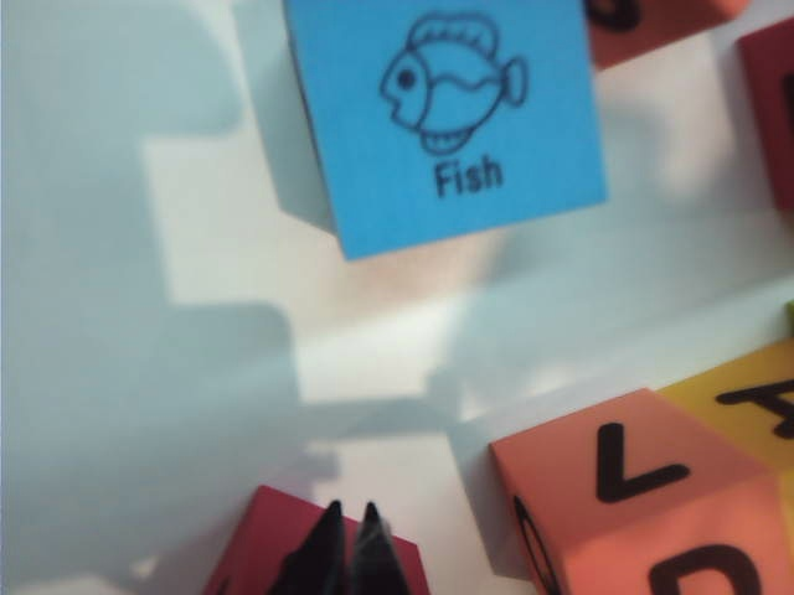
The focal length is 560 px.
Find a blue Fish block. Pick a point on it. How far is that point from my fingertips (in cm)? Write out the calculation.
Where the fingertips would meet: at (352, 524), depth ≈ 9.5 cm
Blue Fish block: at (453, 117), depth ≈ 9.7 cm
Forward = object depth − fingertip depth = 9.7 − 9.5 = 0.2 cm
Right of the fingertips ≈ 1.7 cm
Down from the fingertips ≈ -6.9 cm
Distance = √(forward² + right² + down²) = √(0.2² + 1.7² + (-6.9)²) = 7.1 cm
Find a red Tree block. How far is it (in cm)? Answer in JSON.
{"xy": [279, 520], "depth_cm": 14.6}
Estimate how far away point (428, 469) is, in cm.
16.5
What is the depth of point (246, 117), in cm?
13.9
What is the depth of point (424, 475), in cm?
16.5
